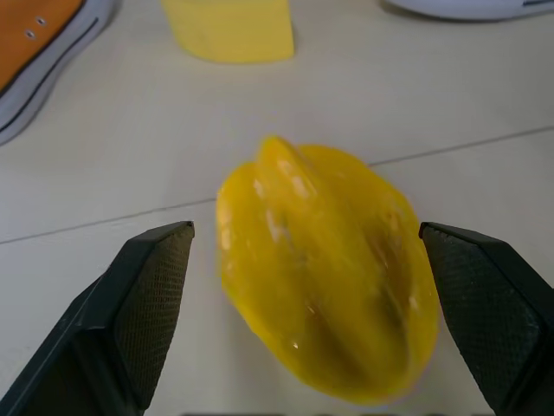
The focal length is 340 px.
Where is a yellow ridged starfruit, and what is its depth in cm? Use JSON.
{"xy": [325, 287], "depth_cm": 9.6}
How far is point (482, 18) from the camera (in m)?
0.250
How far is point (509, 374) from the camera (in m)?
0.064
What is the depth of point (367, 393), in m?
0.096
